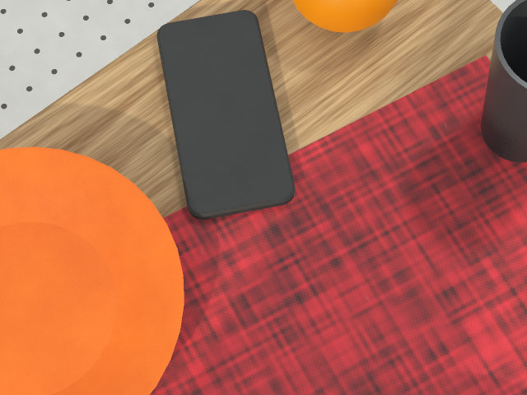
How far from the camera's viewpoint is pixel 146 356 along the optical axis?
645 millimetres

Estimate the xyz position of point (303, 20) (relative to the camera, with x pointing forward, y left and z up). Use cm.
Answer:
(75.0, -2.7, 12.1)

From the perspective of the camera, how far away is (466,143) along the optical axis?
712 mm

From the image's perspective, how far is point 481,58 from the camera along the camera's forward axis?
73.6cm

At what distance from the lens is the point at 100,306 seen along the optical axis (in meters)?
0.671

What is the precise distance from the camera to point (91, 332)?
665 mm

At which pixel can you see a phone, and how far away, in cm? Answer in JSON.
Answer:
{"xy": [225, 115], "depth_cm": 71.4}

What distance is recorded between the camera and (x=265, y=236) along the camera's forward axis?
2.265 ft

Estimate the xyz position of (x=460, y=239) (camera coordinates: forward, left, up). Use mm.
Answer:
(688, -124, -26)

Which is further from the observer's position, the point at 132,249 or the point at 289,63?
the point at 289,63

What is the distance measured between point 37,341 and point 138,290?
0.068 meters

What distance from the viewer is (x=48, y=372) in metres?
0.656

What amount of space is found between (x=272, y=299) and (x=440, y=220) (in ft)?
0.386

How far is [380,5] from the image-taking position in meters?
0.701

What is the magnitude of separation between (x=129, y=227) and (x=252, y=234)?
0.253ft

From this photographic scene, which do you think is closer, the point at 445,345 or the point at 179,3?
the point at 445,345

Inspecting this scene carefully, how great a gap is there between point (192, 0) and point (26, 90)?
0.286m

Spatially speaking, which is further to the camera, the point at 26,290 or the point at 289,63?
the point at 289,63
